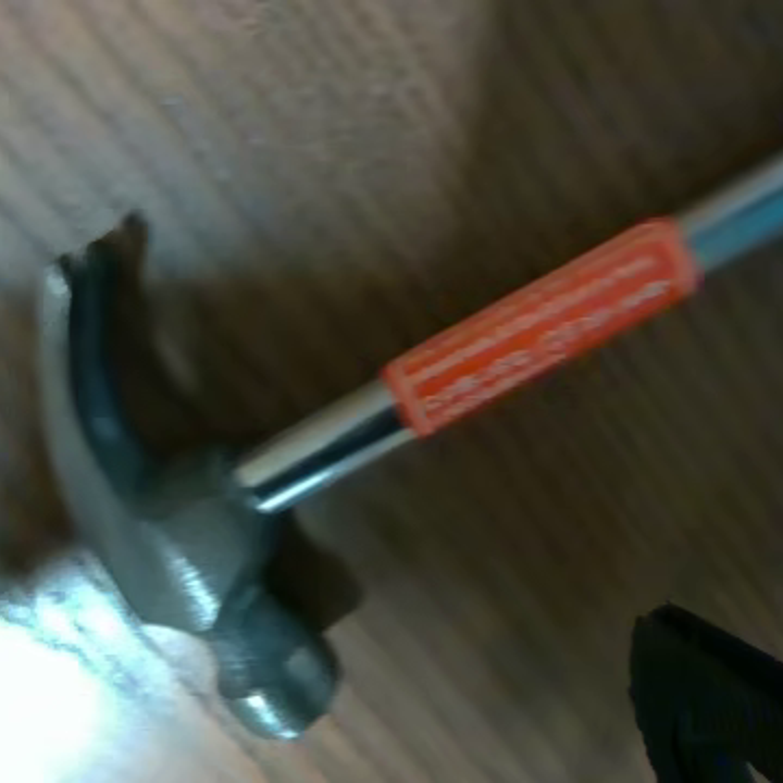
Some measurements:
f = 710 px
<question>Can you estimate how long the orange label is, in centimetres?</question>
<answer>3.6 cm</answer>
